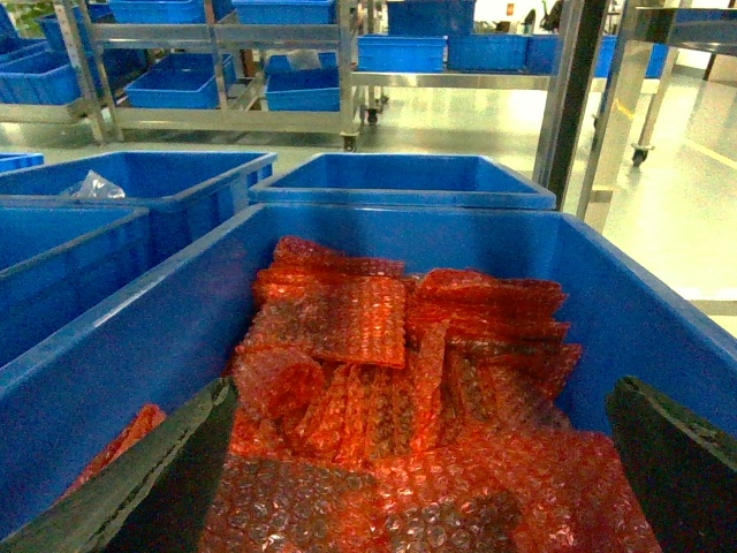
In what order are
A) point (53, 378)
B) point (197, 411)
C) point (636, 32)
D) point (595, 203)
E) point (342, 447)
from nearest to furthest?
point (197, 411)
point (53, 378)
point (342, 447)
point (636, 32)
point (595, 203)

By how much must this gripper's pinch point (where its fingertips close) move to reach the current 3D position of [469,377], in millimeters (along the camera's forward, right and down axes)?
(269, 64, 51)

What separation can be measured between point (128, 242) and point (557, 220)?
1.487 ft

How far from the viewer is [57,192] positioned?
0.79 meters

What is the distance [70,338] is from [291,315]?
0.20 metres

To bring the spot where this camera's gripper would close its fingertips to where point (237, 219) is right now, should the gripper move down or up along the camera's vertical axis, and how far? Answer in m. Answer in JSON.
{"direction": "up", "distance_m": 0.088}

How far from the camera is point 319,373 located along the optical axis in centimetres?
32.5

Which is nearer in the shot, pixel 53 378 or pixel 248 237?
pixel 53 378

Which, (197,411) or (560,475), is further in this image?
(560,475)

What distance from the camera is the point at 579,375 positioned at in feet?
1.30

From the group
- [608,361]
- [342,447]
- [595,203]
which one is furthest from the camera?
[595,203]

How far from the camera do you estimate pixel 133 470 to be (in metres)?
0.07

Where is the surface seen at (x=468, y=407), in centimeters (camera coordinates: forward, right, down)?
(33.4, 6.6, 8.8)

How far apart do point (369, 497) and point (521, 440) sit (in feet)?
0.31

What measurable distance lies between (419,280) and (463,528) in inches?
11.24

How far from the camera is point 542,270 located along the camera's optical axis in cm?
51.3

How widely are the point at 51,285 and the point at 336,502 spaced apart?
30.1 centimetres

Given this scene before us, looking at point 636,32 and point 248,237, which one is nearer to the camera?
point 248,237

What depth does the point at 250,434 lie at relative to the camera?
0.901ft

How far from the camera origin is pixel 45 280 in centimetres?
36.5

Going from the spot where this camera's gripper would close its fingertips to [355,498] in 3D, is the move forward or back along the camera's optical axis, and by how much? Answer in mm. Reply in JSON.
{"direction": "forward", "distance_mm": 132}

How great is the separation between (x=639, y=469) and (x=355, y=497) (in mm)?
172

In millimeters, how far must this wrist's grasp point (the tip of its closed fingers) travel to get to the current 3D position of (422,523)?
145

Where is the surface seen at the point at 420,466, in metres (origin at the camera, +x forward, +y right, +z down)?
(0.250, 0.024, 0.098)

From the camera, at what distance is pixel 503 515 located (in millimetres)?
217

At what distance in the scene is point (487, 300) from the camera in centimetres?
42.8

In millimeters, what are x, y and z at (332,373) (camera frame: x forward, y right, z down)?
(347, -34, 67)
